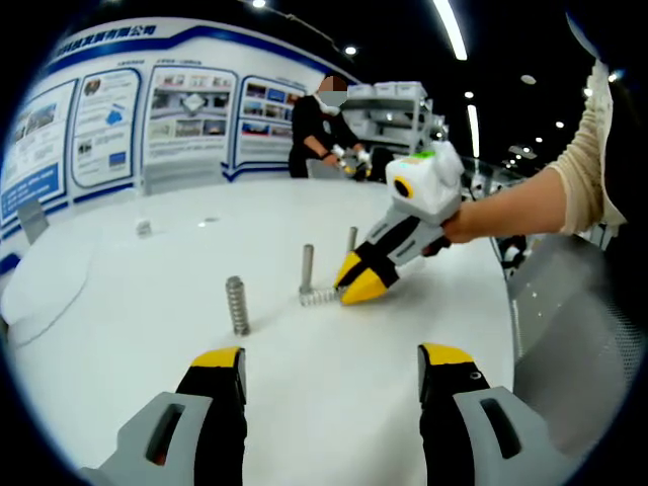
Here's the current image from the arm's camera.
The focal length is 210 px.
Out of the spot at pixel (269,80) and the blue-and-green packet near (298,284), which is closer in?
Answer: can't see any blue-and-green packet
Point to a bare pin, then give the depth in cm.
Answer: (306,271), 23.6 centimeters
